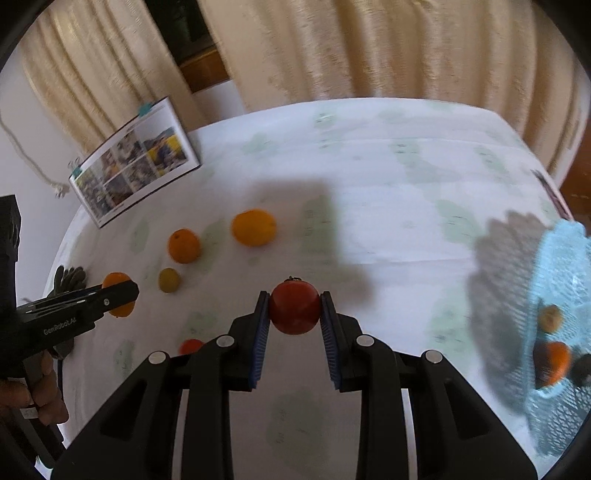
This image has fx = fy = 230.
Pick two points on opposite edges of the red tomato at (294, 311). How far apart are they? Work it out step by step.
Physical size ≈ 3.1 cm
Opposite edges: (294, 277), (294, 335)
Size in the image = 335 - 277 = 58 px
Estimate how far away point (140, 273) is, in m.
0.256
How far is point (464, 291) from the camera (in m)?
0.148
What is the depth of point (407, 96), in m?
0.481
